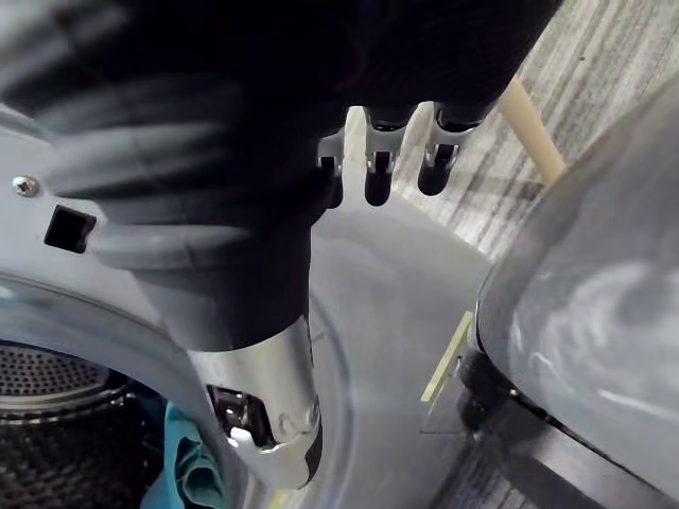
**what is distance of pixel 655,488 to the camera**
11 cm.

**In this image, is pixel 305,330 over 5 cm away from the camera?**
yes

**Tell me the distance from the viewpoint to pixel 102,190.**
5 cm from the camera.

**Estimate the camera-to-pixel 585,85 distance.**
Roughly 45 cm.

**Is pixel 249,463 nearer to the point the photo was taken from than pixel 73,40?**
no

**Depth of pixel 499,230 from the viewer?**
50 cm, roughly.

